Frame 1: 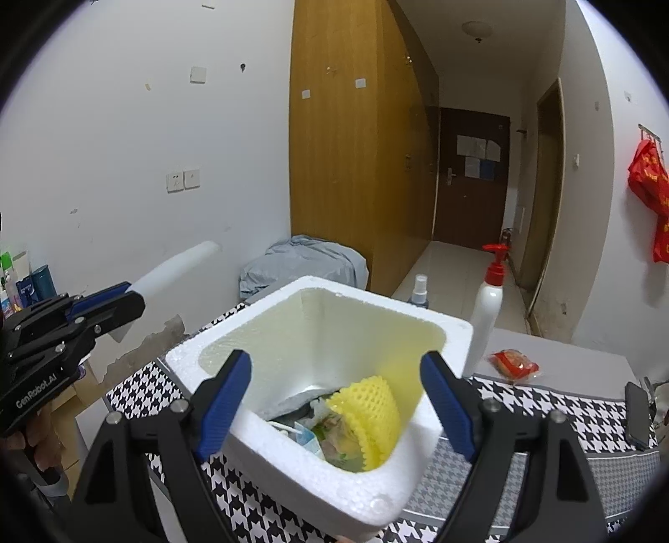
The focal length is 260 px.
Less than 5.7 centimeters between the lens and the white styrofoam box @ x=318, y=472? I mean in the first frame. No
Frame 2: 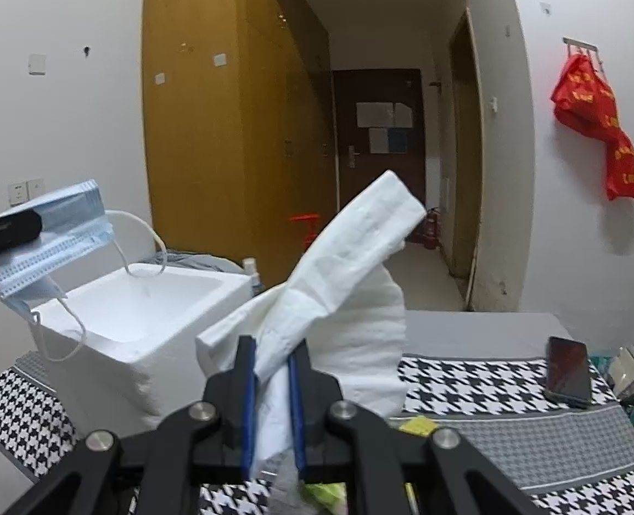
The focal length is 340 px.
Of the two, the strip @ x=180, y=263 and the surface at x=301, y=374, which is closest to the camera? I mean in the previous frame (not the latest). The strip @ x=180, y=263
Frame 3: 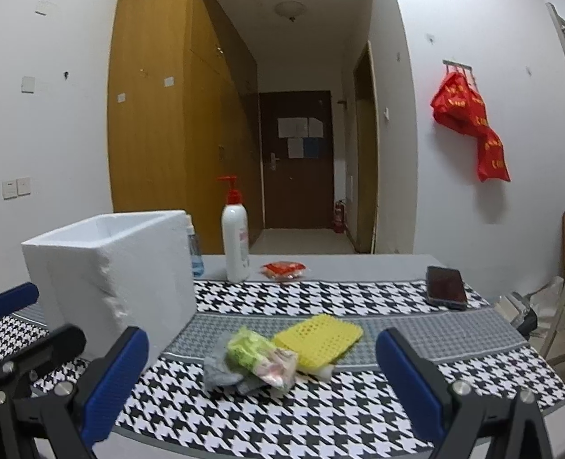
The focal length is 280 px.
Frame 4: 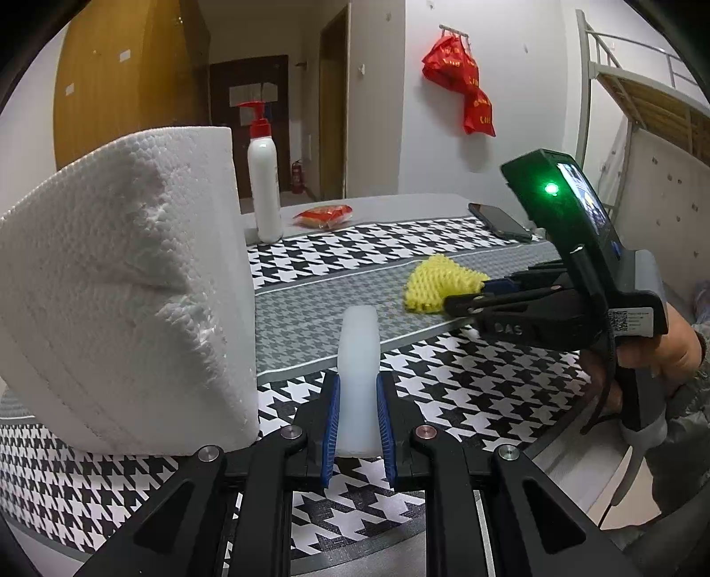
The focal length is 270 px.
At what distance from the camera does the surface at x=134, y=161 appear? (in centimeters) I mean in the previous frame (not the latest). About 152.4 centimeters
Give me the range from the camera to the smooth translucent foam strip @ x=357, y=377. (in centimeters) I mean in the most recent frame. About 12.3 centimeters
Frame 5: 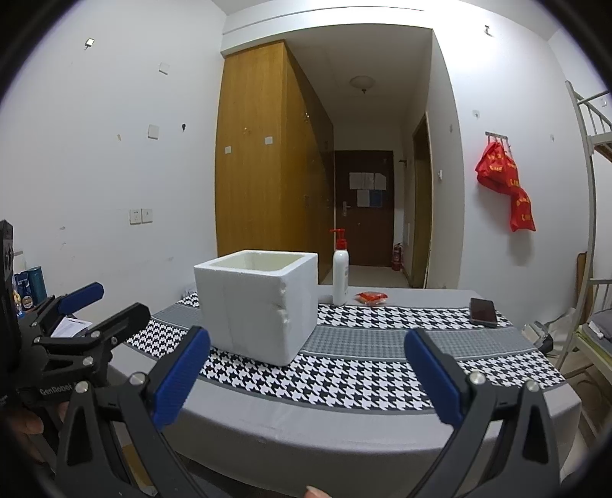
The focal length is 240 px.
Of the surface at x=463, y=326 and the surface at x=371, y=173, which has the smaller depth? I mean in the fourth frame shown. The surface at x=463, y=326
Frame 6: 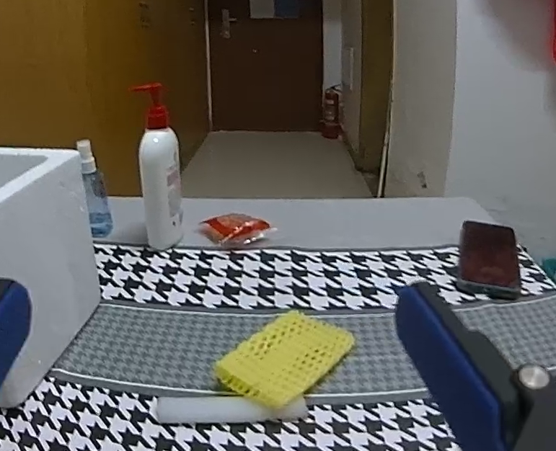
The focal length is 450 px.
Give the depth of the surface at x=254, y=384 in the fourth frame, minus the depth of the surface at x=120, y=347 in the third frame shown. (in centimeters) 8.1 centimeters
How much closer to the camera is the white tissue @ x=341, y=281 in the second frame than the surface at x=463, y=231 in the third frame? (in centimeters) 118.5 centimeters
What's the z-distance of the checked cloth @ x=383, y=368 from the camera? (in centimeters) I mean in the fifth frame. About 34.5 centimeters
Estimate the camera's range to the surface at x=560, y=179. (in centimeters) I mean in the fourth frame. About 9.1 centimeters
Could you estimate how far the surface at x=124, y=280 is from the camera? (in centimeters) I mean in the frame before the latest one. About 100.4 centimeters
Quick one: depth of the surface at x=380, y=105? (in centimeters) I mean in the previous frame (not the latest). About 276.2 centimeters
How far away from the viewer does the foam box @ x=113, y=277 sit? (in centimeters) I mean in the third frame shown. About 22.3 centimeters
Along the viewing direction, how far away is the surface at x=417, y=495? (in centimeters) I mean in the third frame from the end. About 11.9 centimeters
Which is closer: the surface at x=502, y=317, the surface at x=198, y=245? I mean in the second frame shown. The surface at x=502, y=317
